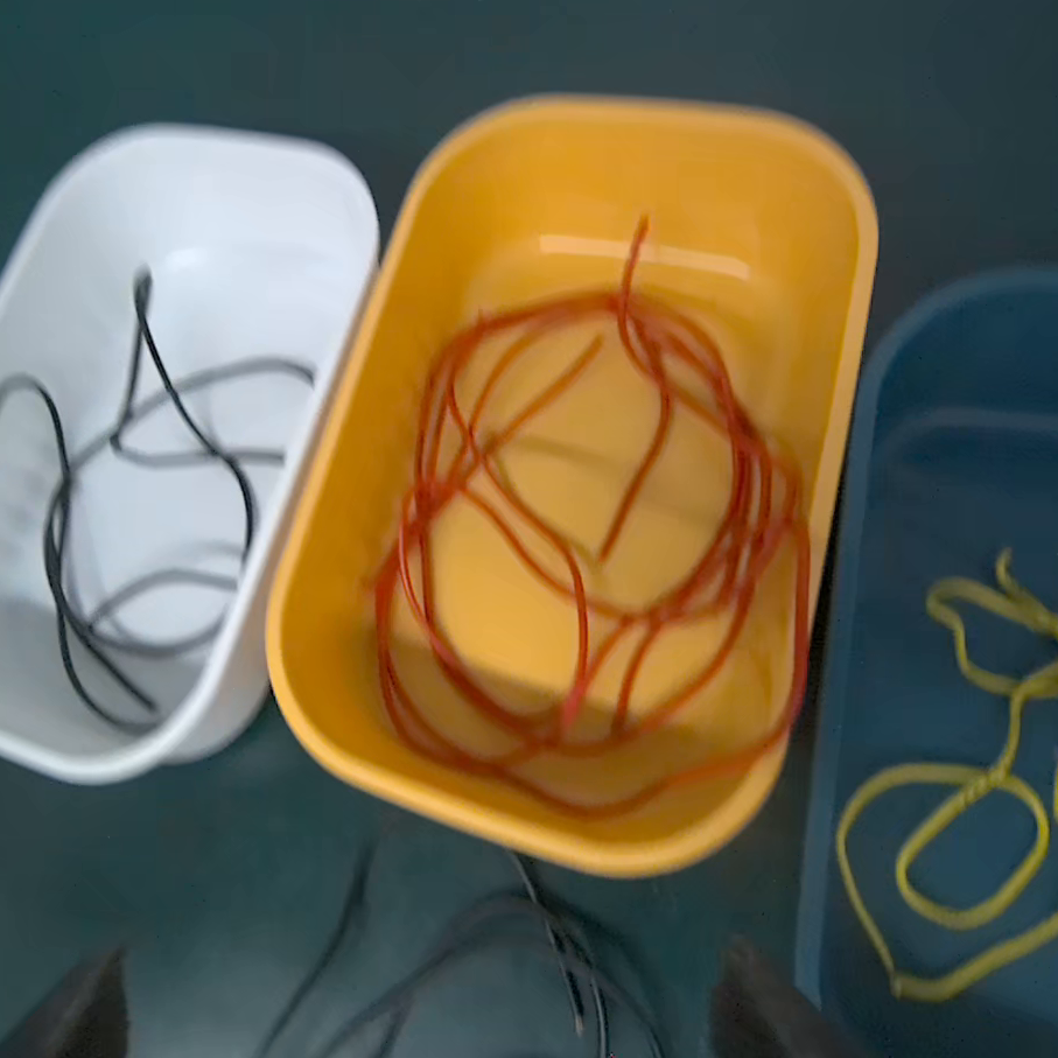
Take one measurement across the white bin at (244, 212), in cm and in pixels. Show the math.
True size ≈ 25.3 cm
Opposite edges: (31, 767), (191, 129)
Size in the image = √((191 − 31)² + (767 − 129)²) = 658 px
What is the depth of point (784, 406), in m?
0.304
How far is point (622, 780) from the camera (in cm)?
27.7
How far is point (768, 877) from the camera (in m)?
0.264
